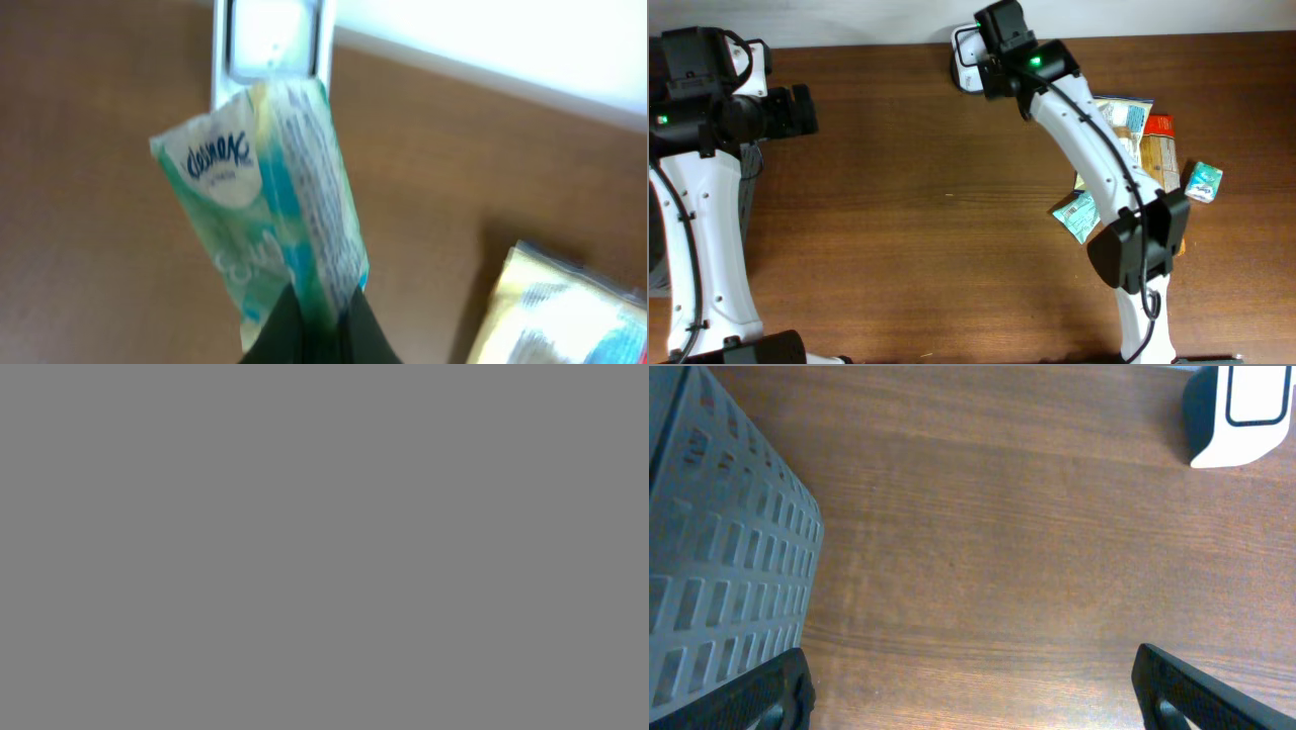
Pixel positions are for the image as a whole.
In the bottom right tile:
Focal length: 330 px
Which side of the fingers is the grey perforated plastic bin at <719, 568> on, and how far over?
[A] left by 15.7 cm [B] right by 15.7 cm
[A]
How much more must the gripper move forward for its fingers to be level with the grey perforated plastic bin at <719, 568>?
[A] 1.7 cm [B] 10.4 cm [C] 3.1 cm [D] 5.6 cm
[B]
